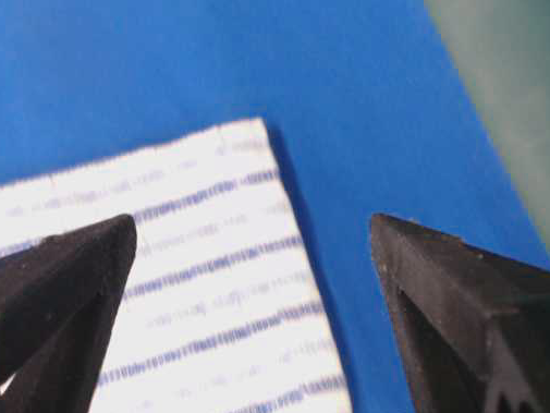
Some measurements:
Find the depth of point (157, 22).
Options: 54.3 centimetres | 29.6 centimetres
29.6 centimetres
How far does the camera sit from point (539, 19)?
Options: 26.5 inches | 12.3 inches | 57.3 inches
12.3 inches
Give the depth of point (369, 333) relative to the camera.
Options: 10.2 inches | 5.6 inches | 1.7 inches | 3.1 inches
10.2 inches
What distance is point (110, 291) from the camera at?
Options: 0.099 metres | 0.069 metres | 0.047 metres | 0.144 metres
0.144 metres
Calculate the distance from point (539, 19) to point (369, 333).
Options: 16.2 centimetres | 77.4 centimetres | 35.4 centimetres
16.2 centimetres
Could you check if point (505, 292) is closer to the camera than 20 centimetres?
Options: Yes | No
Yes
